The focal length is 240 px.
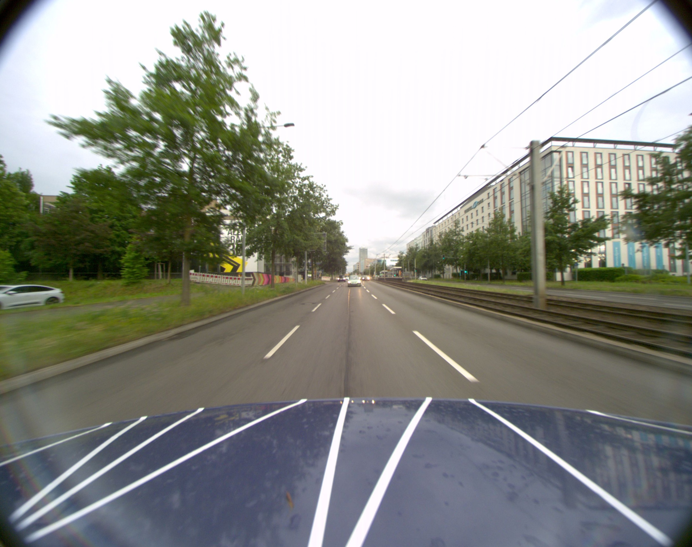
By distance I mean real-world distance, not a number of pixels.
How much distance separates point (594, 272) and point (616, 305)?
38.6 metres

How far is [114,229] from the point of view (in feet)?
78.8

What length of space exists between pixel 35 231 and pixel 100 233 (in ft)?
11.7

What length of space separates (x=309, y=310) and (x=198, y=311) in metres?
4.55

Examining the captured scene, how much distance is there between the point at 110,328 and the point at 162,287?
16.5 metres

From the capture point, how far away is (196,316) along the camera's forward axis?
8.67 m

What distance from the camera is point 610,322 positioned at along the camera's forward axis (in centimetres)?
776

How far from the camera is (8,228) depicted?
25111 mm

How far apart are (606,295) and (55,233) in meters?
44.3

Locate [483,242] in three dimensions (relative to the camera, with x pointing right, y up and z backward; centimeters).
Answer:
(2320, 577, -4137)

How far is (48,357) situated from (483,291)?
883 inches

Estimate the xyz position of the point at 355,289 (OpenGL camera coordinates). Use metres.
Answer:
(0.85, -1.44, -25.88)

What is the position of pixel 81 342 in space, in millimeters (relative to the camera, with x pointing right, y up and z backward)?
(-5784, -1435, -5286)

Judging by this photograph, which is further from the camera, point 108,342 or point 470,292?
point 470,292

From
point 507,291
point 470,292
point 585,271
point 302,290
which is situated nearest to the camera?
point 507,291

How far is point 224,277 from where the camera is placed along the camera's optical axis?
25687 millimetres

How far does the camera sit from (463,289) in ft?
76.6

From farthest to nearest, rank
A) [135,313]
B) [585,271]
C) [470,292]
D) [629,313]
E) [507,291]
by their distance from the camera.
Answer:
[585,271] > [470,292] > [507,291] > [629,313] > [135,313]

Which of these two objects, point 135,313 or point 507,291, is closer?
point 135,313

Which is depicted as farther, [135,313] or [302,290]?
[302,290]

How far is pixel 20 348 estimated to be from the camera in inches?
190

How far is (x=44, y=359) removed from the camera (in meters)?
4.48

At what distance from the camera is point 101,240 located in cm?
2167
